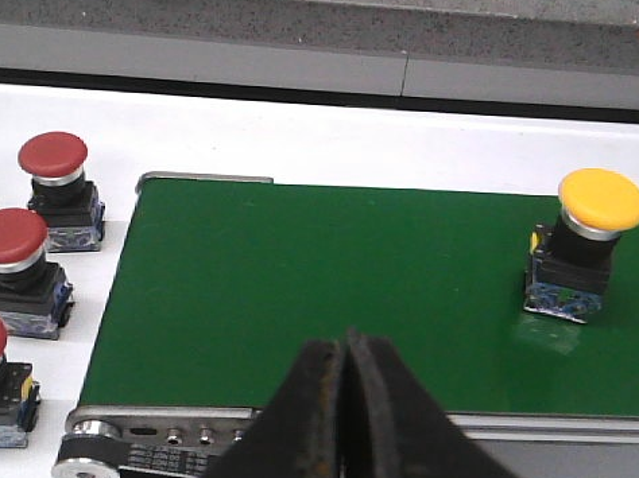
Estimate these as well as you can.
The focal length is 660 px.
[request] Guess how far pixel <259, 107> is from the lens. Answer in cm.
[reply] 56.0 centimeters
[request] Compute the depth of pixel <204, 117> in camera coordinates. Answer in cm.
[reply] 54.5 centimeters
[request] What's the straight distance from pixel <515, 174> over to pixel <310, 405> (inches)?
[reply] 18.2 inches
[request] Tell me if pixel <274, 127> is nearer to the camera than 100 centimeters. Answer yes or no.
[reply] yes
